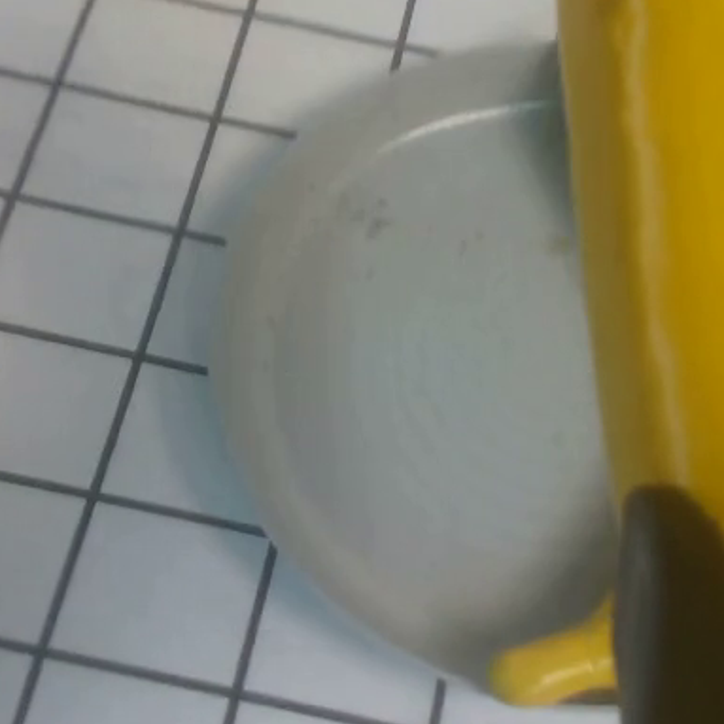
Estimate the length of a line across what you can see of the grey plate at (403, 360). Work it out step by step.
True size ≈ 16.3 cm
Edge pixels: (370, 90), (441, 670)
Size in the image = √((441 - 370)² + (670 - 90)²) = 584 px
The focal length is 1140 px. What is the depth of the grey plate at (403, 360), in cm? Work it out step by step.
Distance from the camera = focal length · true size / size in the image = 1140 · 16.3 / 584 = 31.8 cm
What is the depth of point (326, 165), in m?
0.33
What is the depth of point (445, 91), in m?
0.34
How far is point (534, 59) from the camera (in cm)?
34.3
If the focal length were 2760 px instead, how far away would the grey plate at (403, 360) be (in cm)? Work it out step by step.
Distance from the camera = focal length · true size / size in the image = 2760 · 16.3 / 584 = 77.0 cm
